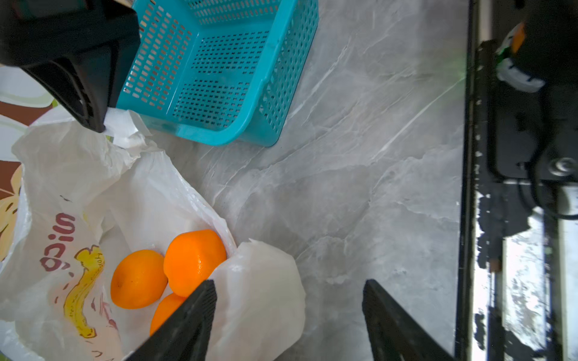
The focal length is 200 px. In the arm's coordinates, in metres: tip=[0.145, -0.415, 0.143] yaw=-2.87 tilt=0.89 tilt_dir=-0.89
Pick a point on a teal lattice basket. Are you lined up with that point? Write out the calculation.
Teal lattice basket: pixel (213, 77)
Going straight down, the gripper lands at: (344, 270)
Error right in the image ≈ -0.203 m
Error up in the image ≈ 0.300 m
Image right, in the arm's axes = (cos(yaw), sin(yaw)) = (cos(-2.87), sin(-2.87)) = (-0.963, -0.268)
Image up, in the arm's axes = (-sin(yaw), cos(yaw)) = (0.268, -0.963)
Move = error right × image right + error up × image up = -0.203 × (-0.963, -0.268) + 0.300 × (0.268, -0.963) = (0.276, -0.234) m
Goal = tip + move = (0.145, -0.415) + (0.276, -0.234) = (0.421, -0.649) m
Length of the move = √(0.276² + (-0.234)²) = 0.362 m
Lined up (within 0.02 m)? 0.362 ≥ 0.02, so no
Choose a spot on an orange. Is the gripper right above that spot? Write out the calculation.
Orange: pixel (139, 279)
Going straight down, the gripper lands at: (344, 270)
Error right in the image ≈ -0.270 m
Error up in the image ≈ -0.014 m
Image right, in the arm's axes = (cos(yaw), sin(yaw)) = (cos(-2.87), sin(-2.87)) = (-0.963, -0.268)
Image up, in the arm's axes = (-sin(yaw), cos(yaw)) = (0.268, -0.963)
Move = error right × image right + error up × image up = -0.270 × (-0.963, -0.268) + (-0.014) × (0.268, -0.963) = (0.256, 0.086) m
Goal = tip + move = (0.145, -0.415) + (0.256, 0.086) = (0.401, -0.329) m
Length of the move = √(0.256² + 0.086²) = 0.270 m
Lined up (within 0.02 m)? 0.270 ≥ 0.02, so no
